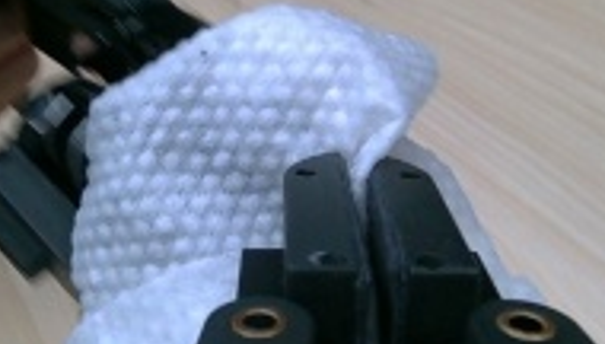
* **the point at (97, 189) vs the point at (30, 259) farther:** the point at (30, 259)
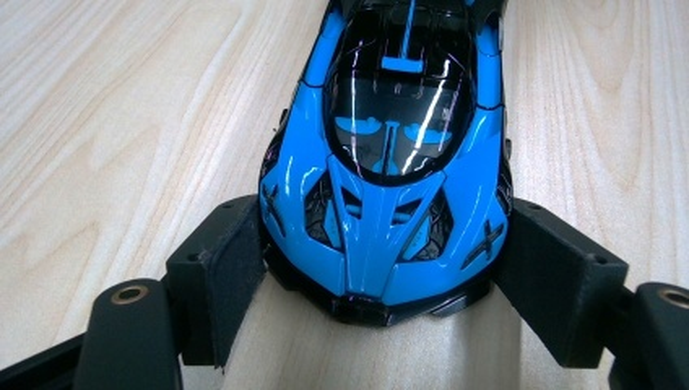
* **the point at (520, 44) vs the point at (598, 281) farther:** the point at (520, 44)
